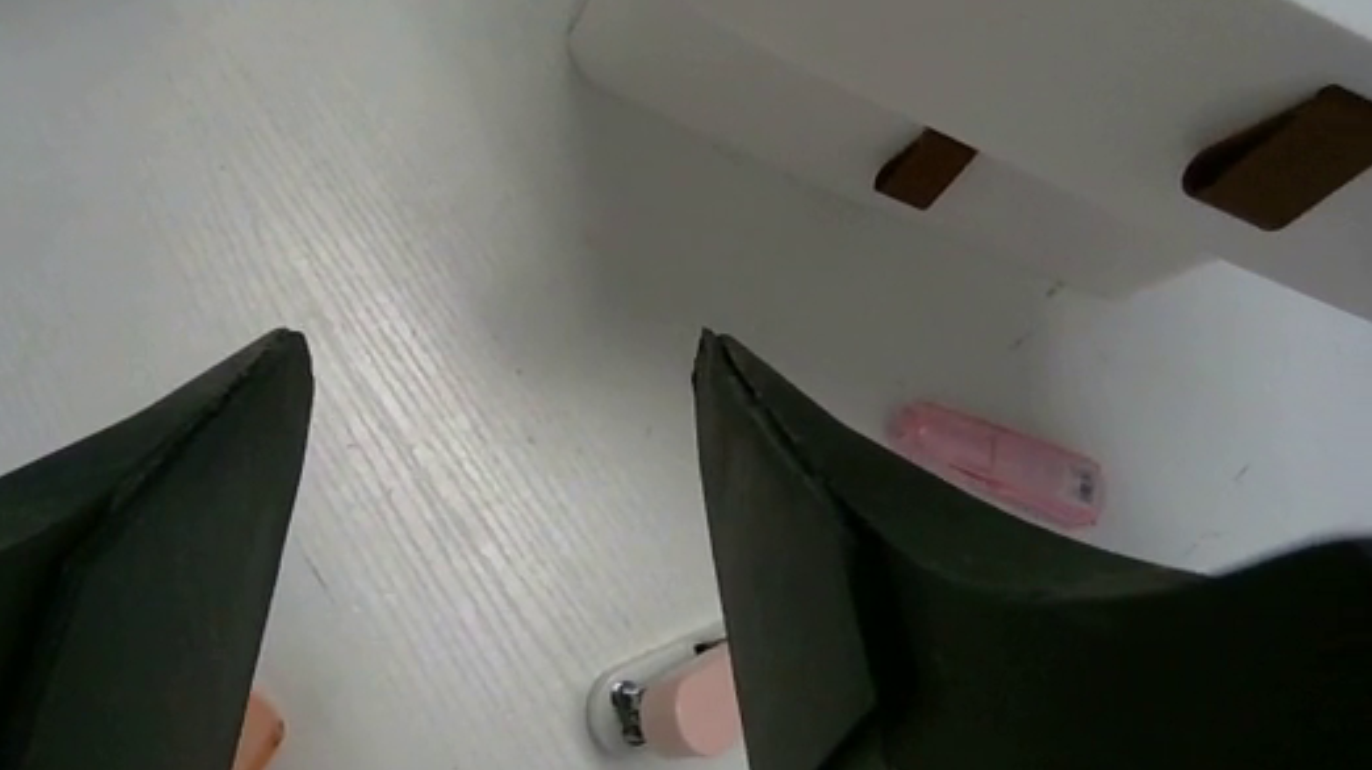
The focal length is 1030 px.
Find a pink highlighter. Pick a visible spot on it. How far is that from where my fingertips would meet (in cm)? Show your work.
Where the fingertips would meet: at (501, 358), depth ≈ 14.9 cm
Pink highlighter: at (1021, 471), depth ≈ 37.9 cm
Forward = object depth - fingertip depth = 37.9 - 14.9 = 23.0 cm
Right of the fingertips ≈ 18.3 cm
Down from the fingertips ≈ 6.8 cm
Distance = sqrt(forward^2 + right^2 + down^2) = sqrt(23.0^2 + 18.3^2 + 6.8^2) = 30.2 cm
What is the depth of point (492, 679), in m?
0.317
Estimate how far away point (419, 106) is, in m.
0.381
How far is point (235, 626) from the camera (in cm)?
11.3
